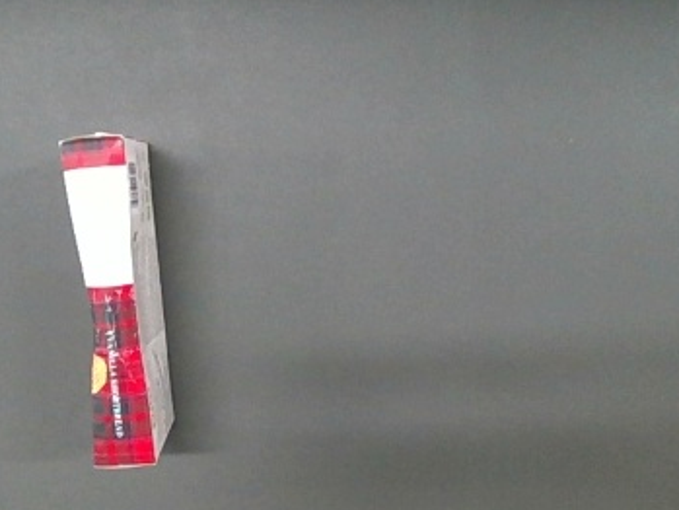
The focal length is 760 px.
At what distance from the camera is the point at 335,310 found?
539 millimetres

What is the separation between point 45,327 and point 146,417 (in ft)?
0.336

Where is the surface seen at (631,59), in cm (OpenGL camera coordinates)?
(19.5, 13.1, -53.7)

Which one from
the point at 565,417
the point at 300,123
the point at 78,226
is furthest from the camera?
the point at 565,417

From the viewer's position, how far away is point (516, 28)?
526 millimetres

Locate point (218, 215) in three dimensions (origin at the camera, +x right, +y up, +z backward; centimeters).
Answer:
(-8.4, 2.7, -52.2)

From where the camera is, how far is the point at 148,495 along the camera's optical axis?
54.3 cm

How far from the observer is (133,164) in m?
0.453

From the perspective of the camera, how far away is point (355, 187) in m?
0.530

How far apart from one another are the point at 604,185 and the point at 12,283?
1.374ft

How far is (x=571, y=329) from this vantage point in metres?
0.557

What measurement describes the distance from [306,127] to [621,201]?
0.225 metres

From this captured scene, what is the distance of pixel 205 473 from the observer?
21.44 inches

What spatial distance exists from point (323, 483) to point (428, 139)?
261mm

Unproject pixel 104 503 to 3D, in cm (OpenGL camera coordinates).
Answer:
(-17.6, -18.5, -53.9)

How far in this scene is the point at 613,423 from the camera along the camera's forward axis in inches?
22.40

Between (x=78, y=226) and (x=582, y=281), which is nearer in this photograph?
(x=78, y=226)

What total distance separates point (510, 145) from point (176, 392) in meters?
0.302

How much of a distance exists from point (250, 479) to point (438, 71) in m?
0.320

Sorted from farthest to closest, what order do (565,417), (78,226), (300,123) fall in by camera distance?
1. (565,417)
2. (300,123)
3. (78,226)

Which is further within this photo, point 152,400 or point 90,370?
point 90,370

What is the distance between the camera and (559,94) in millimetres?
535

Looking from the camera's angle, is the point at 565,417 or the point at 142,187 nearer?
the point at 142,187
